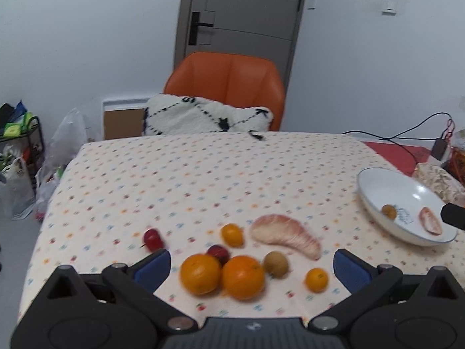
To reach the peeled pomelo segment @ column 282, row 230, which way would the white round plate @ column 380, row 187 need to slide across the image, right or left? Left
With respect to the white round plate @ column 380, row 187, is the dark red fruit @ column 218, row 251 on the right or the left as seen in the photo? Left
Picture-wise, is the white round plate @ column 380, row 187 up or down from the dark red fruit @ column 218, row 251? Up
i need to know: does the dark red fruit @ column 218, row 251 go farther from the camera or closer to the camera when it's moved to the white round plate @ column 380, row 187? Farther
From the camera's viewpoint, does the peeled pomelo segment @ column 282, row 230 sit closer or farther than the white round plate @ column 380, row 187? Closer
